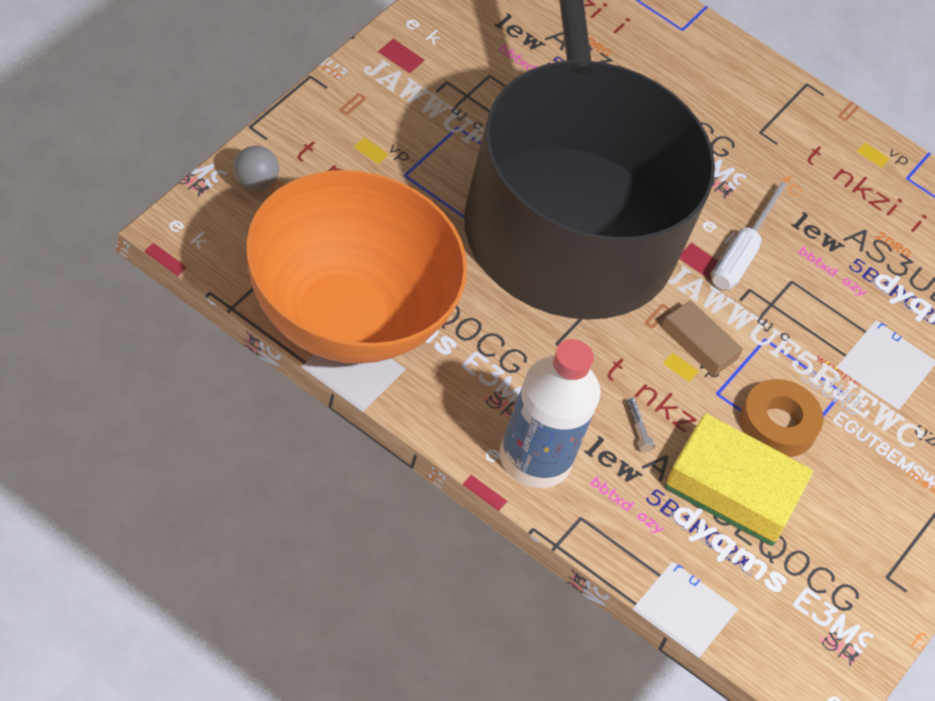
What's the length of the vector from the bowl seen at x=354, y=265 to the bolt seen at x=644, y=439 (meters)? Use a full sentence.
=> The estimated distance from the bolt seen at x=644, y=439 to the bowl seen at x=354, y=265 is 0.29 m.
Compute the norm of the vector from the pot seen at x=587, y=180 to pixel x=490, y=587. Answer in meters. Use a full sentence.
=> distance from the pot seen at x=587, y=180 to pixel x=490, y=587 is roughly 0.61 m
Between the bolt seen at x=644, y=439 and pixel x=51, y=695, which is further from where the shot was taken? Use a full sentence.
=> Between the bolt seen at x=644, y=439 and pixel x=51, y=695, the one that lies farther from the camera is pixel x=51, y=695.
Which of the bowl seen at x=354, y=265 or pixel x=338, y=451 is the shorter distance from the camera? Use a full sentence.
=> From the camera's viewpoint, the closer of the bowl seen at x=354, y=265 and pixel x=338, y=451 is the bowl seen at x=354, y=265.
